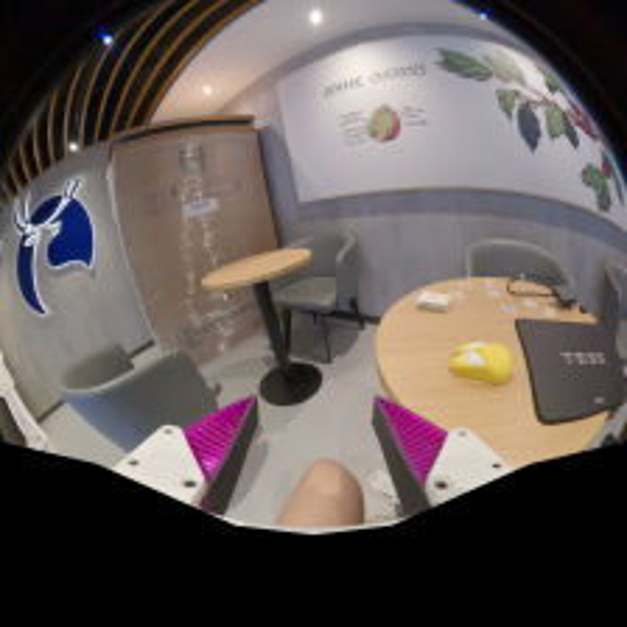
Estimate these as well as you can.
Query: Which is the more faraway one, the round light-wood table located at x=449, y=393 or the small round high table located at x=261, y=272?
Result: Farther: the small round high table
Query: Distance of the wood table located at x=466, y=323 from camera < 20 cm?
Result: No
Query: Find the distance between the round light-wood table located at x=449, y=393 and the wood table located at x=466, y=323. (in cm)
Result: Just about 18.3 cm.
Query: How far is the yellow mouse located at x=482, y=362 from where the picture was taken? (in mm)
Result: 249 mm from the camera.
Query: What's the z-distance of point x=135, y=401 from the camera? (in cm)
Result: I'd estimate 53.6 cm.
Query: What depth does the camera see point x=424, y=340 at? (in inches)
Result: Somewhere near 14.6 in.
